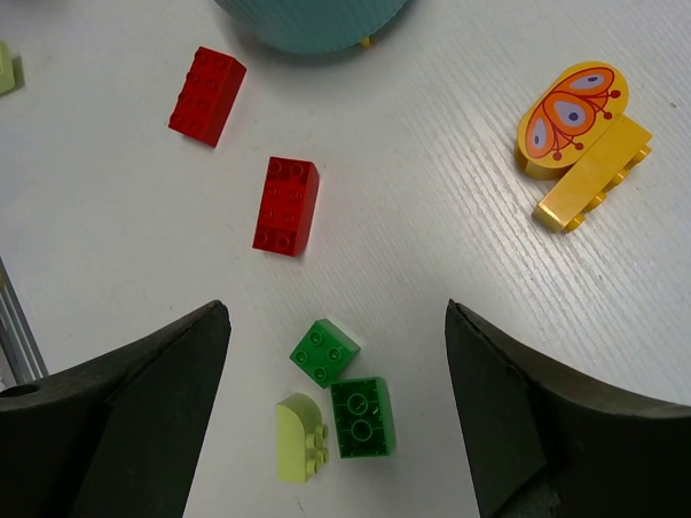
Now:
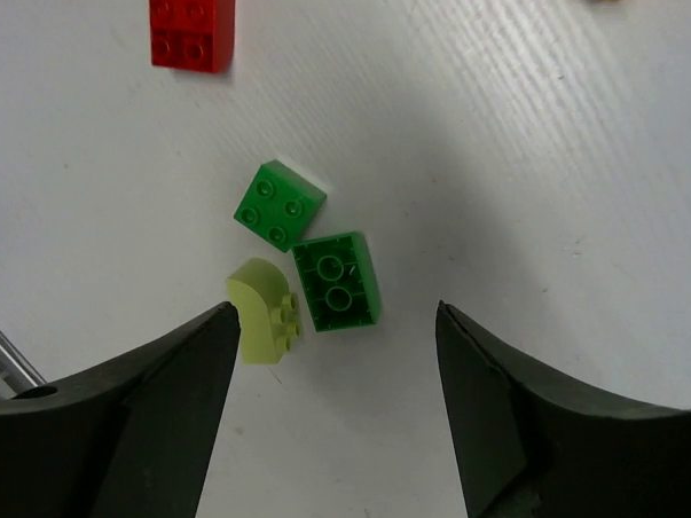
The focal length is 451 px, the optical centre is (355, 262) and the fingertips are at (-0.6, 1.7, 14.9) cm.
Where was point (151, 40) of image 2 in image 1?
[255, 232]
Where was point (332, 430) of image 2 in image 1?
out of view
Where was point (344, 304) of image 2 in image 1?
[365, 435]
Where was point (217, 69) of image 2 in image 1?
[295, 254]
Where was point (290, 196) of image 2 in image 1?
[333, 345]
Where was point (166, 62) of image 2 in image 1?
[262, 246]
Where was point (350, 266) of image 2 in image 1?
[373, 405]
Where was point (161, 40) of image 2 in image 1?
[262, 233]
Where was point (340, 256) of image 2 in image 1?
[366, 395]
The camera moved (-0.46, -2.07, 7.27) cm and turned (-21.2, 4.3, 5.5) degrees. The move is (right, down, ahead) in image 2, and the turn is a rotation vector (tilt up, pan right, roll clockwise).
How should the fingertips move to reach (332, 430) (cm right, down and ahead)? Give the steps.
Match in image 1: out of view, so can't triangulate
Depth ≈ 27.7 cm
Right of the camera = (x − centre x) × depth ÷ focal length = (332 − 355) × 27.7 ÷ 451 = -1.4 cm
Down from the camera = (y − centre y) × depth ÷ focal length = (430 − 262) × 27.7 ÷ 451 = 10.3 cm
From the fingertips = (right, down, depth) − fingertips = (-1.4, 10.3, 27.7) − (-0.6, 1.7, 14.9) = (-0.8, 8.6, 12.8) cm
Between the fingers? no
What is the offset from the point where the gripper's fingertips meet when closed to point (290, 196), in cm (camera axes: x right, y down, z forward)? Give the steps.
Match in image 1: (333, 345)
Lens distortion: small
Corrected for the turn = (333, 345) rotated by (21.2, -4.3, -5.5) degrees = (299, 180)
Parallax in y = 180 − 196 = -16 px
Pixels from centre = 180 − 262 = -82 px
Depth = (focal length × move down − pixels from centre × move ahead) ÷ parallax = (451 × (-2.07) − (-82) × 7.27) ÷ (-16) = (-933.57 − (-596.14)) ÷ (-16) = -337.43 ÷ (-16) = 21.1 cm
Right of the camera = (x − centre x) × depth ÷ focal length = (290 − 355) × 21.1 ÷ 451 = -3.0 cm
Down from the camera = (y − centre y) × depth ÷ focal length = (196 − 262) × 21.1 ÷ 451 = -3.1 cm
From the fingertips = (right, down, depth) − fingertips = (-3.0, -3.1, 21.1) − (-0.6, 1.7, 14.9) = (-2.4, -4.8, 6.2) cm
Between the fingers? no
